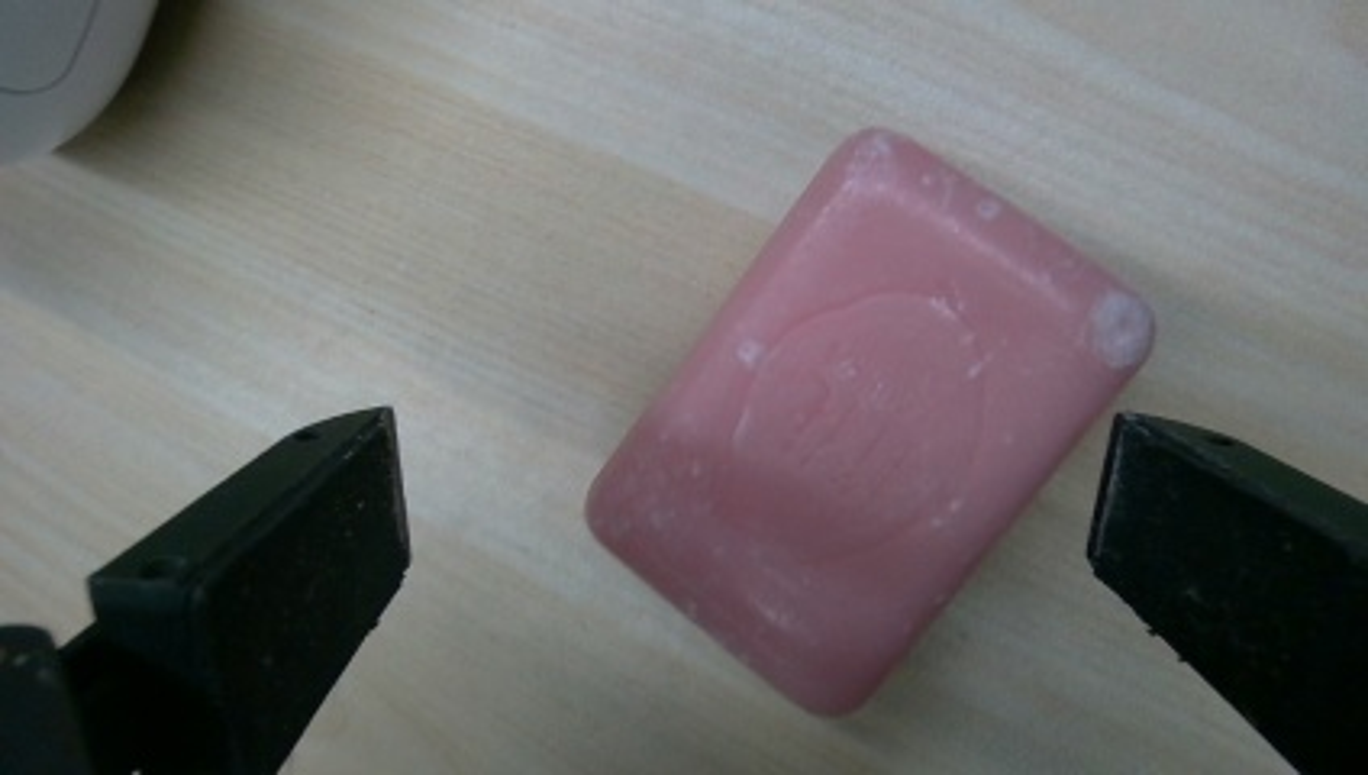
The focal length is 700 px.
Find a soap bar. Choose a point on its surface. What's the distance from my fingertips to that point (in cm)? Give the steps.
Where the fingertips would meet: at (738, 427), depth: about 11.2 cm
Soap bar: at (872, 424), depth: about 9.8 cm
Forward = object depth - fingertip depth = 9.8 - 11.2 = -1.4 cm
Right of the fingertips: about 1.8 cm
Down from the fingertips: about -0.1 cm
Total distance = sqrt(forward^2 + right^2 + down^2) = sqrt((-1.4)^2 + 1.8^2 + (-0.1)^2) = 2.3 cm
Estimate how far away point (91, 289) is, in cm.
15.8
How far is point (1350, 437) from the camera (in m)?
0.115
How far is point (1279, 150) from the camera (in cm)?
11.6
